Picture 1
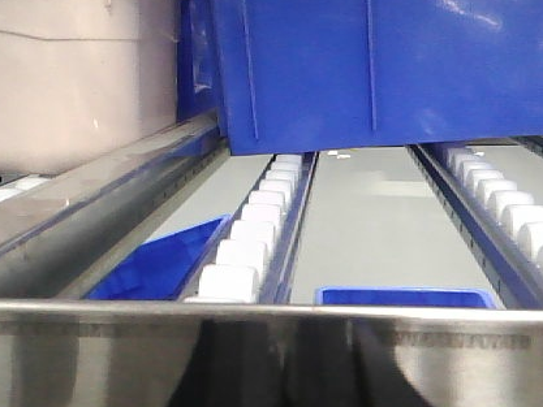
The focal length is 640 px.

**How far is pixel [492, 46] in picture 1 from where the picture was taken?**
~0.508 m

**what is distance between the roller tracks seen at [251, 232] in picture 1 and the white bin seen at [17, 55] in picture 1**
~0.213 m

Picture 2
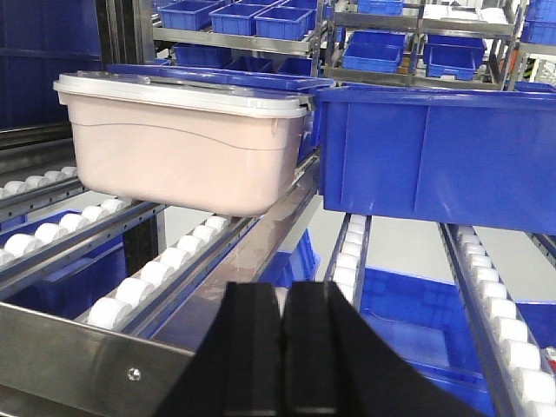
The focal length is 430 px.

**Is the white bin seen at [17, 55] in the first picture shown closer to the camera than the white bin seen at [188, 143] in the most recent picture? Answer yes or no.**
yes

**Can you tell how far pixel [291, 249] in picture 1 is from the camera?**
~0.349 m

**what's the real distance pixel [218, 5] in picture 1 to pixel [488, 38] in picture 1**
~0.216 m

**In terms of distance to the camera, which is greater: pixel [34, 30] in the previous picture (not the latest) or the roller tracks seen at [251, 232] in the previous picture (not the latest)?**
pixel [34, 30] in the previous picture (not the latest)

